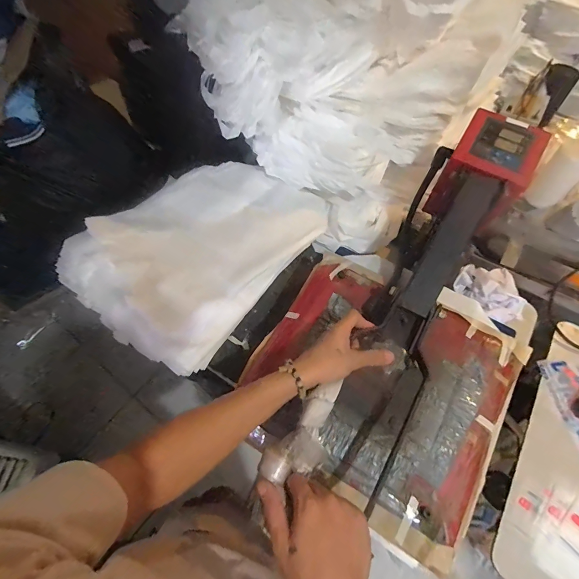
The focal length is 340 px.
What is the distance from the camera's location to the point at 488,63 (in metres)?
0.780

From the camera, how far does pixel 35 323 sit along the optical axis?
1.619 metres

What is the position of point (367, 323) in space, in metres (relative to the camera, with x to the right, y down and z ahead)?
(0.118, 0.051, 0.508)

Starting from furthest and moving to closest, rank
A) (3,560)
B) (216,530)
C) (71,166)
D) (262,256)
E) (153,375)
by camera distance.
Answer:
(153,375) → (71,166) → (262,256) → (216,530) → (3,560)

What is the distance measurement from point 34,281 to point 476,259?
175.8 cm

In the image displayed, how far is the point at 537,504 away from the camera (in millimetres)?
585

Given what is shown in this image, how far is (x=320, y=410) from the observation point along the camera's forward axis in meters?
0.442

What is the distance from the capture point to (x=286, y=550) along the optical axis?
1.111ft

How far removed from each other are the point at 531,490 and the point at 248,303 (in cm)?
62.1

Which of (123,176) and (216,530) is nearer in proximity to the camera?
(216,530)

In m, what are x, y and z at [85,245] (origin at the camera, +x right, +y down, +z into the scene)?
(-0.422, -0.092, 0.694)

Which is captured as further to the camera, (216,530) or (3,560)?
(216,530)

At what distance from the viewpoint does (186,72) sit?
89.7 cm

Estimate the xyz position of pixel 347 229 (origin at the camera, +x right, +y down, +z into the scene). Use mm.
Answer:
(144, -150, 832)

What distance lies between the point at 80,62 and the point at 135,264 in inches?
32.20

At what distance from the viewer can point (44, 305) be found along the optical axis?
162.7 cm

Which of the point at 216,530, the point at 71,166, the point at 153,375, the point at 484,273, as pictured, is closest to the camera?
the point at 216,530

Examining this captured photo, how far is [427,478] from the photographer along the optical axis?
1.575 ft

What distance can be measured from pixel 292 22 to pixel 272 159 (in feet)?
0.905

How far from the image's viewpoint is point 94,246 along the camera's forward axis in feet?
2.206

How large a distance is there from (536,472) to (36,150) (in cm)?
121.8

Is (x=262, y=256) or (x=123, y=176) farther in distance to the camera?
(x=123, y=176)

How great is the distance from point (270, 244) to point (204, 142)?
0.561 metres
